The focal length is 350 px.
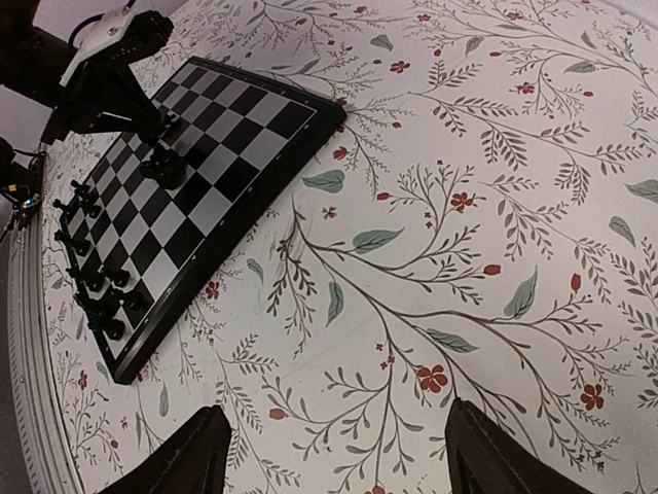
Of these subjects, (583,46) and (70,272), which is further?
(70,272)

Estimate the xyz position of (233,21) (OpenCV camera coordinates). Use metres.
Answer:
(-0.143, -0.330, 0.432)

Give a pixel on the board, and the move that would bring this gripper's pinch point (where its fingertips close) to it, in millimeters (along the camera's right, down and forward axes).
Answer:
(236, 134), offset (-81, -146, 187)

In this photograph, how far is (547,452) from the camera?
13.3 centimetres

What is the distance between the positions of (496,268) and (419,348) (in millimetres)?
62

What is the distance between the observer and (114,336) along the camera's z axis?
23.9 cm

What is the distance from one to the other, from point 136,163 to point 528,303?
0.376 meters

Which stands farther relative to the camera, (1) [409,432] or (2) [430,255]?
(2) [430,255]

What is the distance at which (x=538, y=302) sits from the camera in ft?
0.544

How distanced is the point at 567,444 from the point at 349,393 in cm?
12.4

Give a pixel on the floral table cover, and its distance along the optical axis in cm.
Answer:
[463,207], 20.3 cm

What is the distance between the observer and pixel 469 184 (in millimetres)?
207

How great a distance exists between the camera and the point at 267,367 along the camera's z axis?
0.681ft

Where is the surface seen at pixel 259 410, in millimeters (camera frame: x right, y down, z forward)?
(-44, 102, 198)

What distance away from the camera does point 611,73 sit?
7.67 inches

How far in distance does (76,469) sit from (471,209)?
1.350 feet

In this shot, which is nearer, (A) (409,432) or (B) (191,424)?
(B) (191,424)

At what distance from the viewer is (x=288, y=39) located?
0.350m

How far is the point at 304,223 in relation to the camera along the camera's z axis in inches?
9.44
